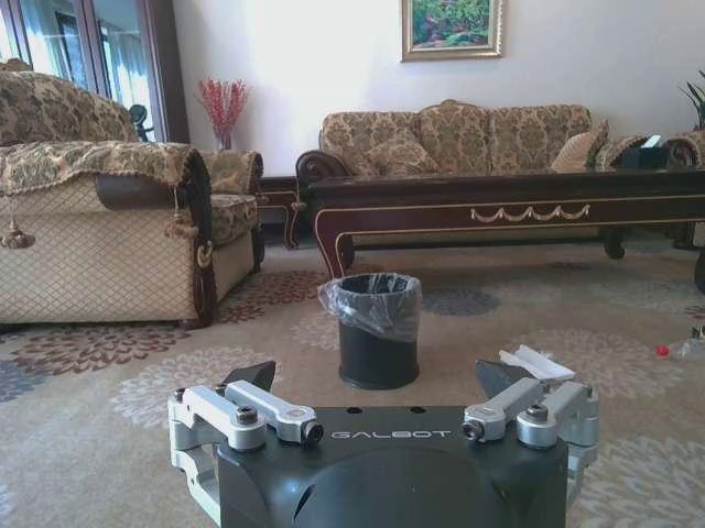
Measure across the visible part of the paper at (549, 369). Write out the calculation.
Real size ≈ 18.1 cm
Opposite edges: (512, 352), (569, 379)
Size in pixels = √((569 - 512)² + (379 - 352)²) = 63 px
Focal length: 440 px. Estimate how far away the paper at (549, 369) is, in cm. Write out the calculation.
Depth = focal length · real size / size in pixels = 440 · 18.1 / 63 = 126.4 cm
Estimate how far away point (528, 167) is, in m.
3.148
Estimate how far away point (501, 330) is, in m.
1.496
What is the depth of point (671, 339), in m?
1.366
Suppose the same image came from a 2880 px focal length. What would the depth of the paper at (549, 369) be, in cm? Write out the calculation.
Depth = focal length · real size / size in pixels = 2880 · 18.1 / 63 = 827.4 cm
